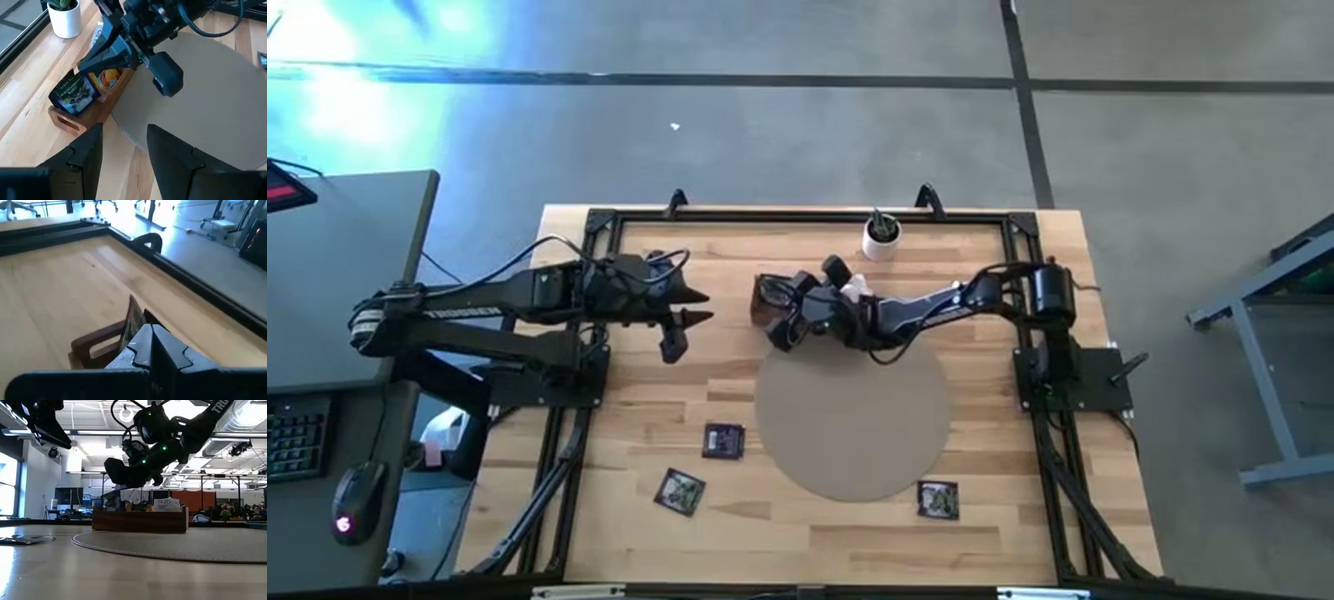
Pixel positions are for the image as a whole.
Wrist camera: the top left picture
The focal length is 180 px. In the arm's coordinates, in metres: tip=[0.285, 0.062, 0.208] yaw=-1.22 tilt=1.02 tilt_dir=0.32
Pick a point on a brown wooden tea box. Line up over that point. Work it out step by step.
Brown wooden tea box: pixel (95, 113)
Going straight down, the gripper lands at: (113, 198)
Offset right in the picture ≈ -0.032 m
Offset up in the picture ≈ 0.117 m
Picture right, in the arm's axes = (cos(yaw), sin(yaw)) = (cos(-1.22), sin(-1.22)) = (0.344, -0.939)
Picture up, in the arm's axes = (-sin(yaw), cos(yaw)) = (0.939, 0.344)
Move = offset right · picture right + offset up · picture up = -0.032 · (0.344, -0.939) + 0.117 · (0.939, 0.344) = (0.099, 0.070) m
Goal = tip + move = (0.285, 0.062) + (0.099, 0.070) = (0.384, 0.132) m
Distance to move = √(0.099² + 0.070²) = 0.121 m
Lined up before the move (within 0.02 m)? 0.121 ≥ 0.02, so no
